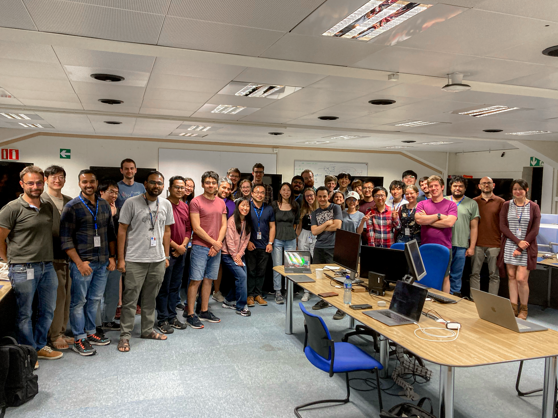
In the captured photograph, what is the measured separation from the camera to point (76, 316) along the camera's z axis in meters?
3.83

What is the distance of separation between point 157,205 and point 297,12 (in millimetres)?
2278

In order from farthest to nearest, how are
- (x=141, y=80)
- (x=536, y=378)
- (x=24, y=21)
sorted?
(x=141, y=80)
(x=536, y=378)
(x=24, y=21)

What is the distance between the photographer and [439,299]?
3381mm

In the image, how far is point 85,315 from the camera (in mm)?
4037

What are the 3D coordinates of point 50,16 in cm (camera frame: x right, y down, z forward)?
(-160, -136, 287)

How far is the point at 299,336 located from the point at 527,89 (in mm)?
3837

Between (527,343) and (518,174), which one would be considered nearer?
(527,343)

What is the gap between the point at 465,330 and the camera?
268cm

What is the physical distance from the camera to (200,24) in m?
2.99

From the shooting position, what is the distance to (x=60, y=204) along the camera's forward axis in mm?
3907

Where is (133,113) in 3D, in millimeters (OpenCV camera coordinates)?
(-2482, -1624, 6958)

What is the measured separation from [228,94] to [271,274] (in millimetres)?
2664

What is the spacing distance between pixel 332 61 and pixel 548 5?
68.7 inches

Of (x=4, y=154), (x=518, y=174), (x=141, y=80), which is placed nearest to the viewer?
(x=141, y=80)

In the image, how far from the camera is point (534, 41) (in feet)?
10.4

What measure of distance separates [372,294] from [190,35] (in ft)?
8.63

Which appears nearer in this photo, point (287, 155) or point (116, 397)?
point (116, 397)

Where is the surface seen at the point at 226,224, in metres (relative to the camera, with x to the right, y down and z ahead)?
(-0.64, 0.19, 5.00)

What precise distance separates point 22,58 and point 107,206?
154 cm

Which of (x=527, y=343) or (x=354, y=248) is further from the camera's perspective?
(x=354, y=248)

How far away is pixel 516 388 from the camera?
3303 mm

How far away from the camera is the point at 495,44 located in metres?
3.27
